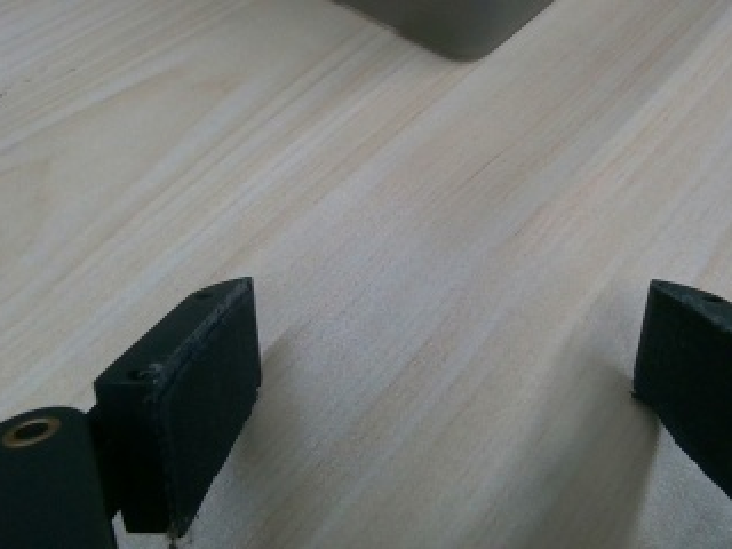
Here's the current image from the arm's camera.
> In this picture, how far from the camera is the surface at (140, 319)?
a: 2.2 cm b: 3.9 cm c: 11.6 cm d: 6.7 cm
c
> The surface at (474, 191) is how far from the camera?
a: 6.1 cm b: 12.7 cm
b
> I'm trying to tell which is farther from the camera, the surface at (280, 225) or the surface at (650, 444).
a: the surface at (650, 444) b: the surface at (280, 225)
b
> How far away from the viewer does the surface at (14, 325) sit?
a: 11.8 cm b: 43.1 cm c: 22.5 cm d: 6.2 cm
a
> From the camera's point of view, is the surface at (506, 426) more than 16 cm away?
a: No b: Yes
a
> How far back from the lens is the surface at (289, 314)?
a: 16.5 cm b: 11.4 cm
b
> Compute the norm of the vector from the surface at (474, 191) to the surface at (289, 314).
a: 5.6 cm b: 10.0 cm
a
